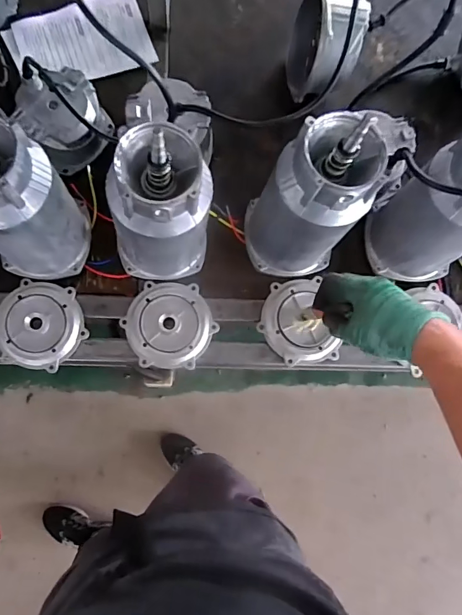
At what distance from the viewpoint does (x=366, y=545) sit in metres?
1.337

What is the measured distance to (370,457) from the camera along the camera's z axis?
141.5 cm

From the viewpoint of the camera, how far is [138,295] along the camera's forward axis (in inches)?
23.52

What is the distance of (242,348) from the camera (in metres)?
0.613

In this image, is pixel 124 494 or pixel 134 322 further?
pixel 124 494

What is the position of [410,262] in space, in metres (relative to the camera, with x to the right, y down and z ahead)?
(0.258, -0.061, 0.628)

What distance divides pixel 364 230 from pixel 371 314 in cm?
25.5

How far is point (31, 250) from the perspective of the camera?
51.6cm

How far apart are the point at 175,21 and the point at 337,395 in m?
1.182

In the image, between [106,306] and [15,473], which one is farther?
[15,473]

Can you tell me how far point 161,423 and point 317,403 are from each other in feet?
1.825

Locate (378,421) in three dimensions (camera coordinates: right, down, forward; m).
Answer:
(0.509, 0.406, 1.440)

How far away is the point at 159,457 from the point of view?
1284mm

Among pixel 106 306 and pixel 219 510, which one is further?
pixel 106 306

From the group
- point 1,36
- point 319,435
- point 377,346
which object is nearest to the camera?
point 377,346

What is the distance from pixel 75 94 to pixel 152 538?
591 mm

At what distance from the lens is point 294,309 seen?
610 millimetres

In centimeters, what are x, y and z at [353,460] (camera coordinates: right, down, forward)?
(42.2, 53.9, 141.6)

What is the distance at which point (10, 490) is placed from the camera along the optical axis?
120.7 cm

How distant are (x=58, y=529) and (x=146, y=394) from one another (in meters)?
0.497

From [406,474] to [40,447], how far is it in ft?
4.054

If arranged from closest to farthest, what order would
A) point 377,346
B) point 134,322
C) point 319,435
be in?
point 377,346
point 134,322
point 319,435

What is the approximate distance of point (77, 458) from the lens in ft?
4.203
